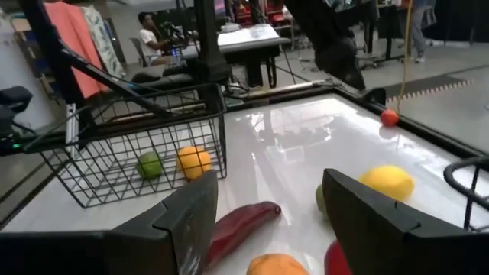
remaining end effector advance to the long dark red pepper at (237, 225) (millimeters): 129
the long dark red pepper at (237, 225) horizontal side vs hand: left
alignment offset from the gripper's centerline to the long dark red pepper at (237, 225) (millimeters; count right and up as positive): (-22, -133)
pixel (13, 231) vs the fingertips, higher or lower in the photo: lower
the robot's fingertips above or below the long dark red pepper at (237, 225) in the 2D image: above
